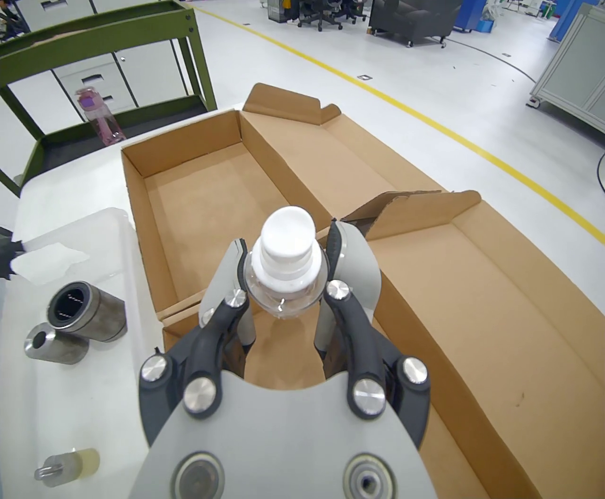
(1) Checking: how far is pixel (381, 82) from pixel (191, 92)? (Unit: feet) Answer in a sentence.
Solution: The direct distance between pixel (381, 82) and pixel (191, 92) works out to 5.8 ft.
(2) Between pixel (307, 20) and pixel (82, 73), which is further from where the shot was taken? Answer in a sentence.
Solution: Of the two, pixel (82, 73) and pixel (307, 20), the farther is pixel (307, 20).
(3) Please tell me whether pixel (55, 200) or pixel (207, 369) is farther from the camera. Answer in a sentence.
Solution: Of pixel (55, 200) and pixel (207, 369), the one farther from the camera is pixel (55, 200).
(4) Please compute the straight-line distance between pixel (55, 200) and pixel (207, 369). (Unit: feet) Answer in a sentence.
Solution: Measured in 3D, the distance from pixel (55, 200) to pixel (207, 369) is 1.9 ft.
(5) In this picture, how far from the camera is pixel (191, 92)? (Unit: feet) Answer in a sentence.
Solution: From the viewpoint of this photo, pixel (191, 92) is 6.6 ft away.
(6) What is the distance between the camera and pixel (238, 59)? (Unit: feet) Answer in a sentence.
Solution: The range from the camera to pixel (238, 59) is 8.0 ft.
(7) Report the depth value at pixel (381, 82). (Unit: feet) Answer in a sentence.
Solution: Pixel (381, 82) sits 6.7 ft from the camera.
